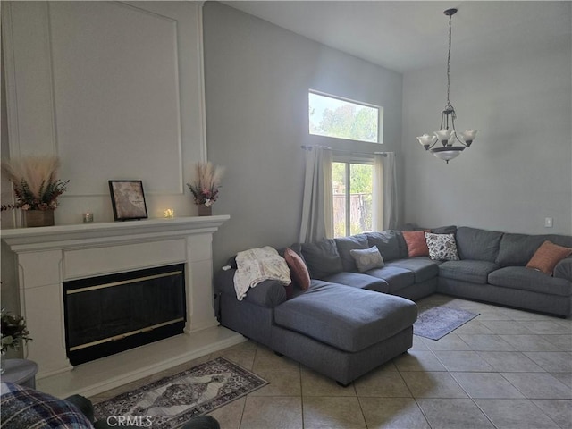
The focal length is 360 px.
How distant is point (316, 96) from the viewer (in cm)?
490

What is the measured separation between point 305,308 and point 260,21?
3196mm

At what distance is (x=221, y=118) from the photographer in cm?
380

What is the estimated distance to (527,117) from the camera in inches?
196

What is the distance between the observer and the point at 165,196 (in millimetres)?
3389

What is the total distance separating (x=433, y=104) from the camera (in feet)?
19.4

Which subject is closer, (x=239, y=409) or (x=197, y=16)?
(x=239, y=409)

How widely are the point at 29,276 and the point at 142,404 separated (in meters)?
1.21

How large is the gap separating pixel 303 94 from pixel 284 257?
2.23m

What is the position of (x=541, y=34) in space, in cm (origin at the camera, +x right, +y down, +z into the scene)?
(317, -224, 448)

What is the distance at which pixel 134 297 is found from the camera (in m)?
3.21

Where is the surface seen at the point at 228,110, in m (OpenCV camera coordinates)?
(-0.62, -1.12, 3.86)

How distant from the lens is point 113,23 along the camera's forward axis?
3.02 meters

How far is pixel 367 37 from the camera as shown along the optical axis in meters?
4.57

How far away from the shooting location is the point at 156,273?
10.9 feet

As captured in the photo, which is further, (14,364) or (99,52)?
(99,52)

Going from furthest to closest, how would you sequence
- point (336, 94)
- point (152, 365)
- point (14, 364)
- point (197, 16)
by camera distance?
point (336, 94)
point (197, 16)
point (152, 365)
point (14, 364)

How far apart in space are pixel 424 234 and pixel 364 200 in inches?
41.3

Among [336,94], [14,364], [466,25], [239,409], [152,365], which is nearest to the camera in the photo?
[14,364]

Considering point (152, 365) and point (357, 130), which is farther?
point (357, 130)

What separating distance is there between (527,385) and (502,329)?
1.18 metres

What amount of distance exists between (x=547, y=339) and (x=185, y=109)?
418 cm

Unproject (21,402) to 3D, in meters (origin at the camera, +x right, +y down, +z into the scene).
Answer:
(-0.63, 0.45, 0.86)
